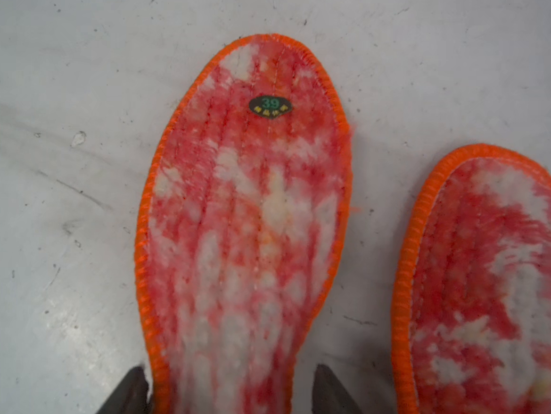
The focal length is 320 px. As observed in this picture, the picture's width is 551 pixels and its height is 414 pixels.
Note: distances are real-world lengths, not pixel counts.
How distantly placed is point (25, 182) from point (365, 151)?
0.501 feet

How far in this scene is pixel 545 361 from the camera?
12.5 centimetres

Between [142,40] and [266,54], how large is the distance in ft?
0.214

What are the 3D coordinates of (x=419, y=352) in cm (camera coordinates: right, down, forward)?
(4.9, 4.7, 11.9)

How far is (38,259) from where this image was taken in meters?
0.121

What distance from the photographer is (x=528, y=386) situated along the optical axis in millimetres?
121

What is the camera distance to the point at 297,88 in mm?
132

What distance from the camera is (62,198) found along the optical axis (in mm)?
128

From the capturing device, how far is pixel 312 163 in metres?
0.118

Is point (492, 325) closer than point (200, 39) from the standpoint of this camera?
Yes

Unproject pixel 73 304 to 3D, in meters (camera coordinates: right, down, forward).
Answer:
(-0.082, 0.037, 0.119)

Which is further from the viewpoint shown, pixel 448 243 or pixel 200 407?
pixel 448 243

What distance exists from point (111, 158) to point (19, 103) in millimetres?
55

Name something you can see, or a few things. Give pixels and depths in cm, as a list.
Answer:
- matching insole (499, 302): 13.0 cm

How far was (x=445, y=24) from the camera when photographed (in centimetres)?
16.9

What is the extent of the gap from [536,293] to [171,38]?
184 millimetres

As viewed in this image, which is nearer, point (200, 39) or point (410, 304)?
point (410, 304)

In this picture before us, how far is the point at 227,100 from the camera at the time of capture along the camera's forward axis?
125mm
